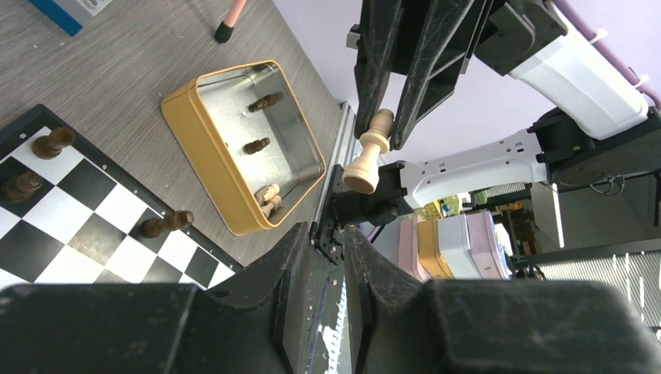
### Give me the difference in range between pixel (284, 259) and pixel (584, 356), the first being farther. (in m)
Just about 0.068 meters.

### Given pixel (287, 315) and pixel (638, 224), return the one closer to the camera.
Pixel (287, 315) is the nearer one.

### Between pixel (638, 265) and pixel (376, 47), what's closest to the camera?
Pixel (376, 47) is nearer.

